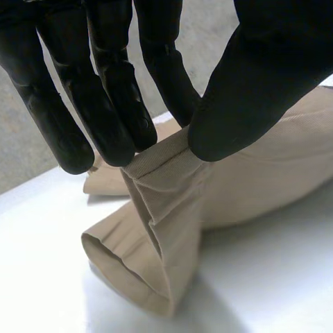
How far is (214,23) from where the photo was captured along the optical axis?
80.9cm

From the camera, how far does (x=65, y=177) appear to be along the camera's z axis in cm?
64.0

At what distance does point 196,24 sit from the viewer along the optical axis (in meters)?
0.788

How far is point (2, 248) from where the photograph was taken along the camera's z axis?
1.471 ft

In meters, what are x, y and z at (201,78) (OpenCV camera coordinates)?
(0.105, -0.267, 0.839)

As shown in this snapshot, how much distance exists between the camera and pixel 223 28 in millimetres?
826

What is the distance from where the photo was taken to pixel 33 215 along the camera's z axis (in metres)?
0.520

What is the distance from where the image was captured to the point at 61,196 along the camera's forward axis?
557 millimetres

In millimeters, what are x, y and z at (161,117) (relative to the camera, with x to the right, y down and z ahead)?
(-16, -144, 795)

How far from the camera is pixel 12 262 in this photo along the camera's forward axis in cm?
40.0

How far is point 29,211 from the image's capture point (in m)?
0.545

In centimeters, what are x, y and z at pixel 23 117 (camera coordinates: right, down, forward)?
(-36.2, -12.6, 66.5)
